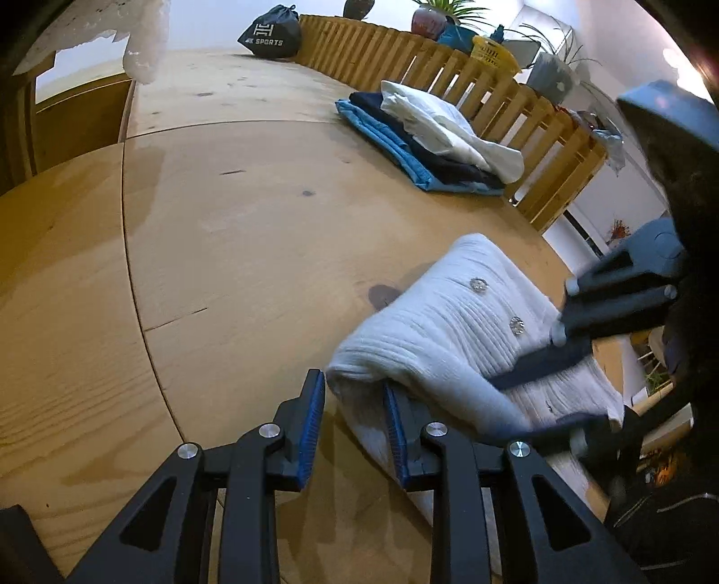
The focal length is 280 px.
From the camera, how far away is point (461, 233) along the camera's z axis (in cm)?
32.3

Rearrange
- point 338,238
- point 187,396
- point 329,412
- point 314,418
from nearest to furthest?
point 314,418, point 187,396, point 329,412, point 338,238

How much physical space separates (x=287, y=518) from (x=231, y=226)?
198mm

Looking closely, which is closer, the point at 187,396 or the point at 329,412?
the point at 187,396

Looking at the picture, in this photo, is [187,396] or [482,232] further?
[482,232]

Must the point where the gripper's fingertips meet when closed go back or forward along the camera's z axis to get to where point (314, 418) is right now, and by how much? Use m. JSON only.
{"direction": "back", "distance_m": 0.040}

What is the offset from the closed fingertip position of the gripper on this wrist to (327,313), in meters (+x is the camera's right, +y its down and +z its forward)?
(-0.018, -0.029, 0.051)

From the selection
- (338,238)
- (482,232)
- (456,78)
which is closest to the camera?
(338,238)

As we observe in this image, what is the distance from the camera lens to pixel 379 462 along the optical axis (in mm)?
131

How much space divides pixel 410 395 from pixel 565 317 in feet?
0.27

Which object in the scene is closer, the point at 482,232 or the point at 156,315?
the point at 156,315

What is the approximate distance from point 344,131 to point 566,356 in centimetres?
44.2

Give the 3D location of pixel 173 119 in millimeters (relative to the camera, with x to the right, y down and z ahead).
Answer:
(-256, -261, 260)

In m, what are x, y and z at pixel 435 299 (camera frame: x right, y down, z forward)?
(0.044, -0.003, 0.148)

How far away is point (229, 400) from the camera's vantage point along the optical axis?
0.13 m

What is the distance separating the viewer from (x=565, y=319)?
0.335ft

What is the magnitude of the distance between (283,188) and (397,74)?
0.77 m

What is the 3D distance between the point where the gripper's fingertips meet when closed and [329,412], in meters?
0.03

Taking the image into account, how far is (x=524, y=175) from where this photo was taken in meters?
0.52

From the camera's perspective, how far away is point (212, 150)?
0.24 m

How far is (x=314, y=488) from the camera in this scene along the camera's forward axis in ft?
0.39

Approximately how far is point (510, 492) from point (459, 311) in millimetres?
104

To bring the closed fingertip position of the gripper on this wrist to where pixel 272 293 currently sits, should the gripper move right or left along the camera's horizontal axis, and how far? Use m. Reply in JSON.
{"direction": "left", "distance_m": 0.054}

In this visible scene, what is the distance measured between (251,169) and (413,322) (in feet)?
0.74

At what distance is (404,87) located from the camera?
0.38m

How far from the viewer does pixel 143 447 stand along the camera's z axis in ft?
0.31

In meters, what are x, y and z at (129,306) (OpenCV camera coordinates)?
(-0.138, 0.001, 0.128)
